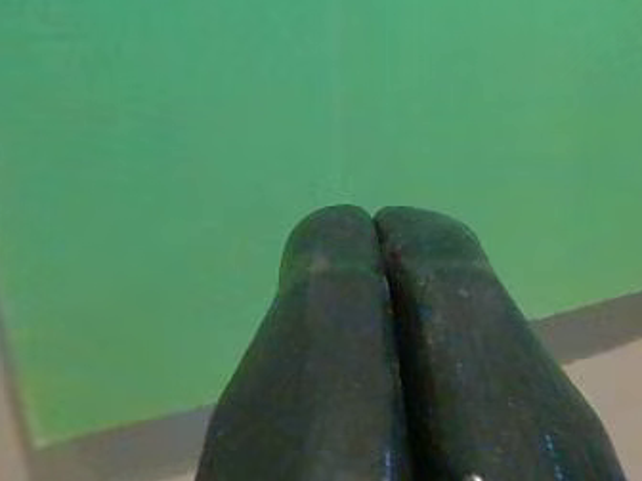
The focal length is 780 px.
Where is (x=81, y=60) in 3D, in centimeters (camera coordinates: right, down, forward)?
(-10.4, -7.8, 33.1)

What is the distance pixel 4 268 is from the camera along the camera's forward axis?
370mm

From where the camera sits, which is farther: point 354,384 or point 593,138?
point 593,138

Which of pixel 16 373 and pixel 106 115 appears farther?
pixel 16 373

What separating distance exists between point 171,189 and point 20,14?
10.6cm

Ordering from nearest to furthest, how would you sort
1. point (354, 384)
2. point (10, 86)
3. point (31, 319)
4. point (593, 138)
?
1. point (354, 384)
2. point (10, 86)
3. point (31, 319)
4. point (593, 138)

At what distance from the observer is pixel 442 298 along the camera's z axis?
0.07 meters

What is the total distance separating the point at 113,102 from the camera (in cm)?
34.5

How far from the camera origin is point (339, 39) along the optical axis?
0.36m

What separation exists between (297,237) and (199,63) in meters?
0.27

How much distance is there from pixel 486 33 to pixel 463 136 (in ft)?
0.19

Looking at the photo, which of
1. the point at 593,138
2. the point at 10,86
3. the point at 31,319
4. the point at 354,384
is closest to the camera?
the point at 354,384

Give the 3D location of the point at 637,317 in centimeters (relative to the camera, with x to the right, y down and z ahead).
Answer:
(22.7, 5.5, 56.6)

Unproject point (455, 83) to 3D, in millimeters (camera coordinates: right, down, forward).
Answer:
(69, -82, 398)

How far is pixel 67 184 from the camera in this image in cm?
35.8

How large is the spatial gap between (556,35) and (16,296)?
30.5 cm

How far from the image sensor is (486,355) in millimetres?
66

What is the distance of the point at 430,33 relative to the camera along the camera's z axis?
0.38 m

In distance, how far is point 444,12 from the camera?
1.233ft

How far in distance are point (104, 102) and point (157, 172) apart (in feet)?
0.14

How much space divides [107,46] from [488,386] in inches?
11.98

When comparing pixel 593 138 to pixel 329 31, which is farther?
pixel 593 138

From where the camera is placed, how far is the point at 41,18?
1.040 feet
